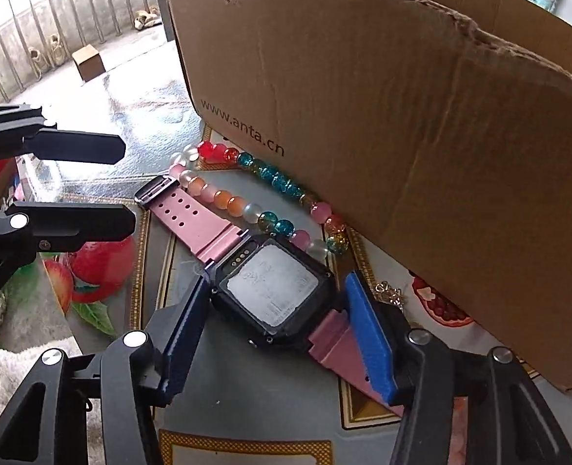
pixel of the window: not in the image
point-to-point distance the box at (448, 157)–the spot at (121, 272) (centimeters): 16
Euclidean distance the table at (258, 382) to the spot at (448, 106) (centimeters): 12
